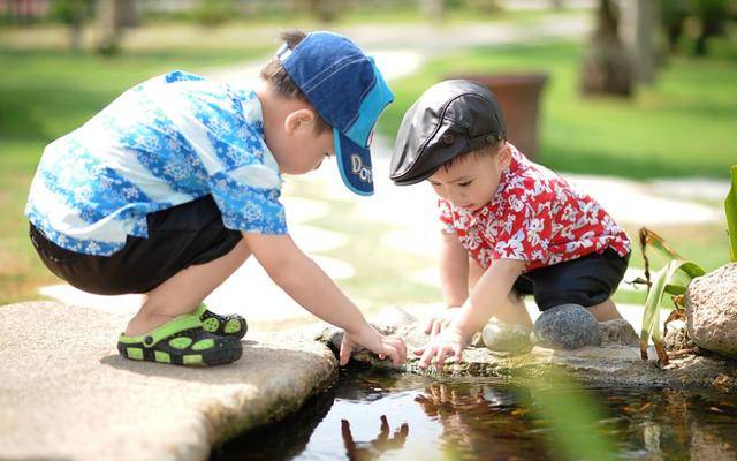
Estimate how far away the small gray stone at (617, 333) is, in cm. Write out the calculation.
Opposite edges: (600, 337), (639, 337)
True size ~ 11.2 cm
Apparent size = 639 - 600 = 39 px
Focal length ~ 1090 px
Depth = focal length * true size / apparent size = 1090 * 11.2 / 39 = 313.0 cm
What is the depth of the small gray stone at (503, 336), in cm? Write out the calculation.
Opposite edges: (481, 334), (532, 344)
True size ~ 14.8 cm
Apparent size = sqrt((532 - 481)**2 + (344 - 334)**2) = 52 px
Depth = focal length * true size / apparent size = 1090 * 14.8 / 52 = 310.2 cm
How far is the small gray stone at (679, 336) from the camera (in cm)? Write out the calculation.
Opposite edges: (665, 344), (695, 344)
True size ~ 8.4 cm
Apparent size = 695 - 665 = 30 px
Depth = focal length * true size / apparent size = 1090 * 8.4 / 30 = 305.2 cm
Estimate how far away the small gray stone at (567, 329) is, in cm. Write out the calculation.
Opposite edges: (532, 327), (600, 327)
True size ~ 19.1 cm
Apparent size = 600 - 532 = 68 px
Depth = focal length * true size / apparent size = 1090 * 19.1 / 68 = 306.2 cm
